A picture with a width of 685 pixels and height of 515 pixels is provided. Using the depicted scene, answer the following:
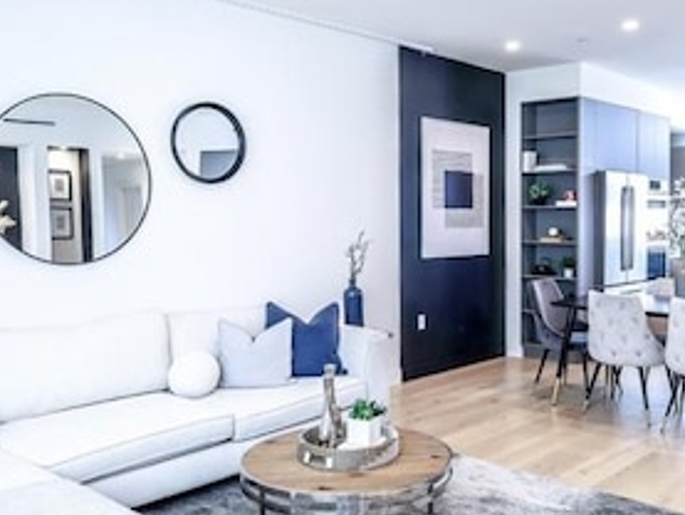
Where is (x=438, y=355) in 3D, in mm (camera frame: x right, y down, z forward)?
(861, 862, 6563)

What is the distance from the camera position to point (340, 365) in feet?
14.7

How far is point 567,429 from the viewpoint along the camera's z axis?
4.70 m

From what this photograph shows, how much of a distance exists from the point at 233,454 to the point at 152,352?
76cm

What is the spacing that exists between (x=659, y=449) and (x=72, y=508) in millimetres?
3271

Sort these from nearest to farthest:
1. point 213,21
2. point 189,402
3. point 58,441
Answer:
point 58,441, point 189,402, point 213,21

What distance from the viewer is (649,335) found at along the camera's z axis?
487 cm

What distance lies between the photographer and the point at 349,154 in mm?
5727

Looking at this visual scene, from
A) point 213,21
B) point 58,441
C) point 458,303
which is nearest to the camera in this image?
point 58,441

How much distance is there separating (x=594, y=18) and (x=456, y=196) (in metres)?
2.05

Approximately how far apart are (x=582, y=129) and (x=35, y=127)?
186 inches

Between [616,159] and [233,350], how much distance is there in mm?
4741

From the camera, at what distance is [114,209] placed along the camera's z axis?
4319mm

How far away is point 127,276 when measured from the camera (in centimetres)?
439

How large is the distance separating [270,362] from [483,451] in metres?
1.33

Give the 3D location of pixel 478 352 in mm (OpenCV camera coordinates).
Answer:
(1291, 898, 6990)

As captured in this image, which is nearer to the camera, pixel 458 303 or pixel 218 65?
pixel 218 65

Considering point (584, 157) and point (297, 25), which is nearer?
point (297, 25)

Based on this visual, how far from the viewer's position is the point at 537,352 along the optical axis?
23.8ft

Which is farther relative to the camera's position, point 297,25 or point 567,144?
point 567,144

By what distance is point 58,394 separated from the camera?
369 centimetres

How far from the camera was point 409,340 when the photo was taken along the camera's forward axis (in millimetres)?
6275

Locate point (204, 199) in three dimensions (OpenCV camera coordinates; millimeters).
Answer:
(-851, -359, 4764)
